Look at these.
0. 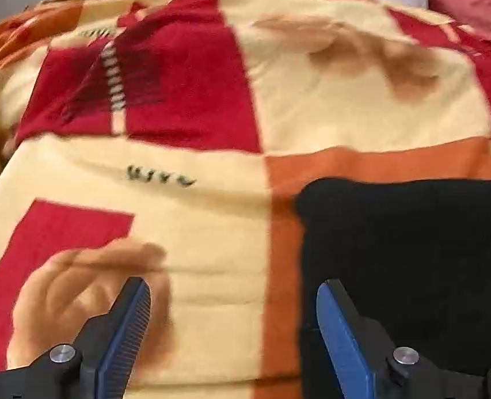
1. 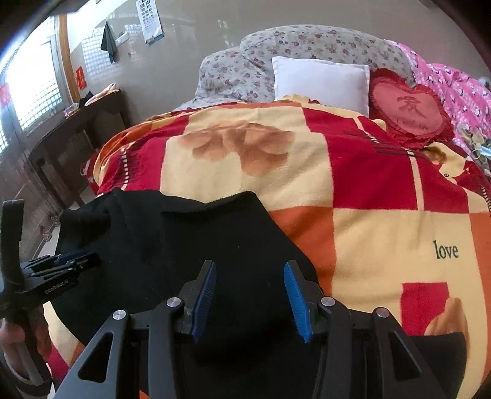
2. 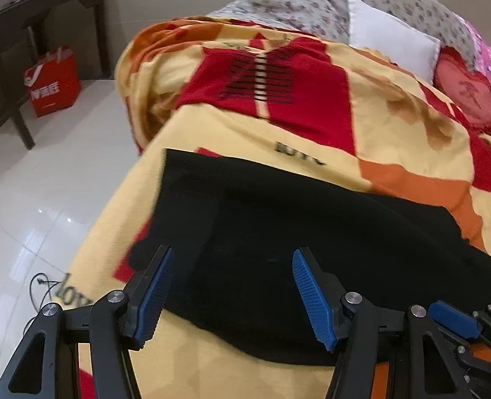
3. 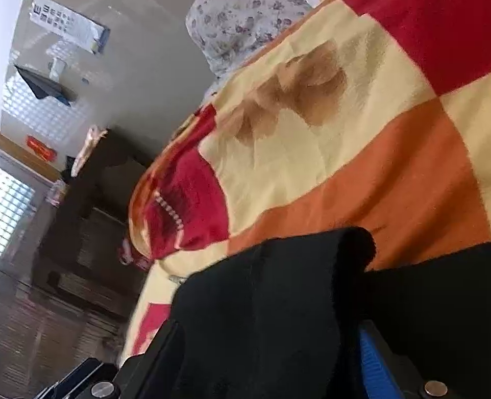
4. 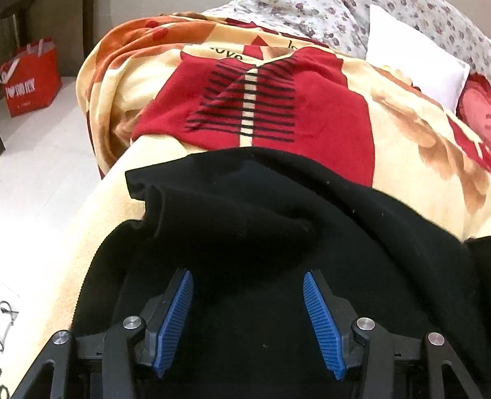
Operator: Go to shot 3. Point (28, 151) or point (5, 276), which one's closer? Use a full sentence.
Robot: Depth-wise, of point (5, 276) and point (28, 151), the nearer is point (5, 276).
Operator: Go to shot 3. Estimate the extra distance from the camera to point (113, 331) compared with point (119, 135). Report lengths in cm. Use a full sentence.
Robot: The distance from the camera to point (113, 331) exceeds that to point (119, 135) by 32.0 cm.
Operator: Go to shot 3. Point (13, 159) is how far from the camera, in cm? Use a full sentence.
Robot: The distance between the camera and point (13, 159) comes out to 199.3 cm.
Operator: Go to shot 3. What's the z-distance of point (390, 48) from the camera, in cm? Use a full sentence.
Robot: Seen from the camera, point (390, 48) lies at a depth of 20.9 cm.
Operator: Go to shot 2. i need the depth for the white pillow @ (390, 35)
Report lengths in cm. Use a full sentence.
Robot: The white pillow @ (390, 35) lies at roughly 56.1 cm from the camera.
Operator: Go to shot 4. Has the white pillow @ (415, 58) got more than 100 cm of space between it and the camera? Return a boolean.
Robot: False
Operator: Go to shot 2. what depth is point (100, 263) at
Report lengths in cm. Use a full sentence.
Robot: The distance from the camera to point (100, 263) is 15.8 cm.
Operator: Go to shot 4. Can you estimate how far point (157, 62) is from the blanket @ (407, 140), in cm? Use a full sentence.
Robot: Measured point to point, the blanket @ (407, 140) and point (157, 62) are 34.2 cm apart.
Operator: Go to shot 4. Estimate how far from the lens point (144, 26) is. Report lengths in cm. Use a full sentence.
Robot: Point (144, 26) sits 36.3 cm from the camera.
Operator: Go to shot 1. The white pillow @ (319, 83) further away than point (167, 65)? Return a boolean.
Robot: False
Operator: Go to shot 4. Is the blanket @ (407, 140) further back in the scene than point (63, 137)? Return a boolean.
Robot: False
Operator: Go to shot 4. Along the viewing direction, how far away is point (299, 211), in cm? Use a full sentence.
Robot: From the lens, point (299, 211) is about 17.1 cm away.
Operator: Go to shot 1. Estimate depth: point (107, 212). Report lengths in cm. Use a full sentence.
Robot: The depth of point (107, 212) is 24.6 cm.
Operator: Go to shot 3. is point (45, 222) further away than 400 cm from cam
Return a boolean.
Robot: False
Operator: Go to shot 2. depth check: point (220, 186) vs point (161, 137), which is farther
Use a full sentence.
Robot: Of point (220, 186) and point (161, 137), the more remote from the camera is point (161, 137).
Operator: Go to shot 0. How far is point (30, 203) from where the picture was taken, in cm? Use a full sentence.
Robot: Measured from the camera, point (30, 203) is 24.4 cm away.
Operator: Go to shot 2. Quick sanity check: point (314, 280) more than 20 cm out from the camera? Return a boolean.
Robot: False
